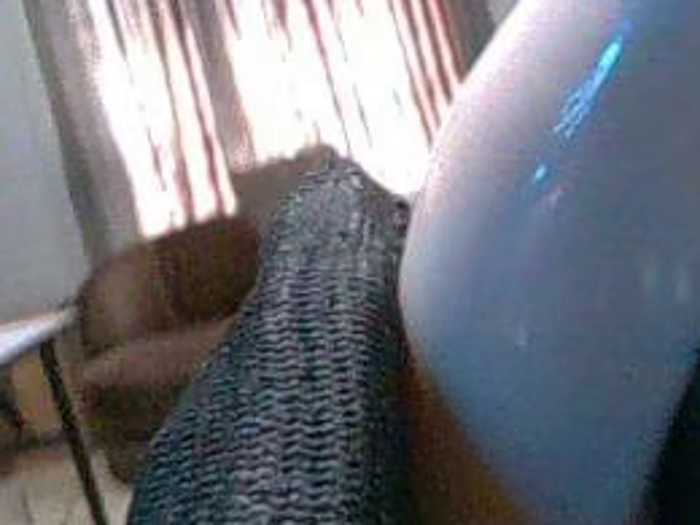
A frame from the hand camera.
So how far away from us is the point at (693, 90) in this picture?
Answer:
2.5 in.
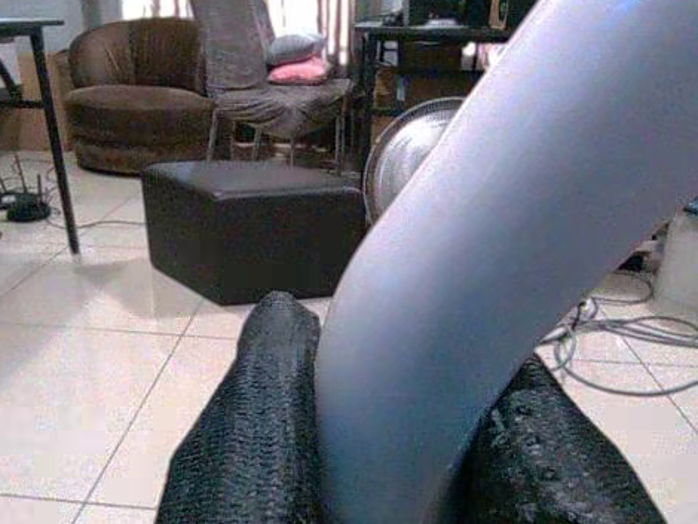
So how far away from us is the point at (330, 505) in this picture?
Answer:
2.8 in.
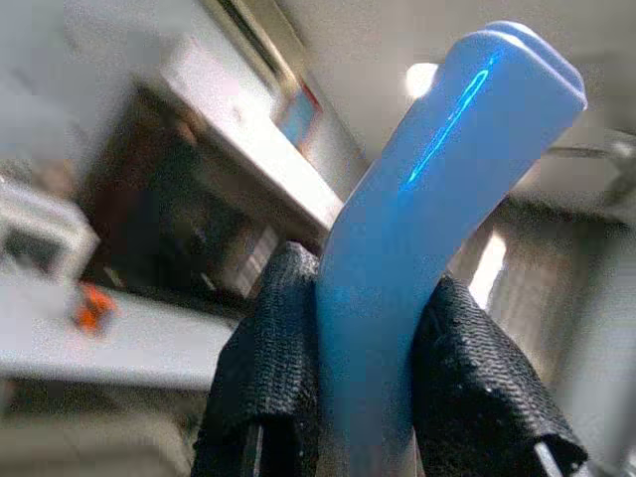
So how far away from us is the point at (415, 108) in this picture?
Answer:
3.0 in.
